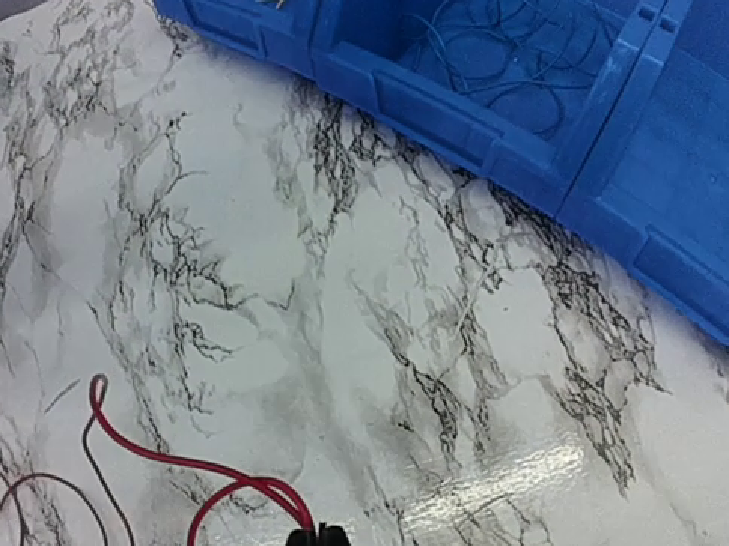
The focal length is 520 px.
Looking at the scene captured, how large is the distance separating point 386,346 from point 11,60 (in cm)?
42.0

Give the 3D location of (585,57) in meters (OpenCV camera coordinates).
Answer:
(0.157, -0.149, 0.322)

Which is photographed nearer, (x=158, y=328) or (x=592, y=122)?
(x=592, y=122)

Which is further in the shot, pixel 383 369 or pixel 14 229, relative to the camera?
pixel 14 229

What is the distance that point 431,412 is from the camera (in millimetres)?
235

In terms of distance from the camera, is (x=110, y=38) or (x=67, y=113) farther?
(x=110, y=38)

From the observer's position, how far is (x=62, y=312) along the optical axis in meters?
0.262

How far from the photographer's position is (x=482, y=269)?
0.866 ft

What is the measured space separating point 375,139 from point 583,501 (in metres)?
0.226

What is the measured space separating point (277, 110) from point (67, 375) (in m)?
0.203

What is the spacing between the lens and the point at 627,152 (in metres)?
0.289

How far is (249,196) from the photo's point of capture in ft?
0.946

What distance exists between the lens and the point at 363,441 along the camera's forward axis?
9.06 inches

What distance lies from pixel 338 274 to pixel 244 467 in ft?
0.349

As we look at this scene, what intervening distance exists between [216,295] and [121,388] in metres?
0.071

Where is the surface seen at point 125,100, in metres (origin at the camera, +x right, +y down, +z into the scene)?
(-0.168, -0.126, 0.330)

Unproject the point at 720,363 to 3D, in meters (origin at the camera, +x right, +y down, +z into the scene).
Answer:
(0.196, 0.047, 0.237)

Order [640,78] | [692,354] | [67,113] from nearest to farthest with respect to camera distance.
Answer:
[640,78] → [692,354] → [67,113]

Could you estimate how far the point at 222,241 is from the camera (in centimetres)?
27.7

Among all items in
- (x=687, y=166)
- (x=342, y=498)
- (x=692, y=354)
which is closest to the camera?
(x=342, y=498)

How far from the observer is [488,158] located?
0.799ft

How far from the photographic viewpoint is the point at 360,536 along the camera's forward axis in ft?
0.695

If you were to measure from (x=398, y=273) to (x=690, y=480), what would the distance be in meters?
0.188
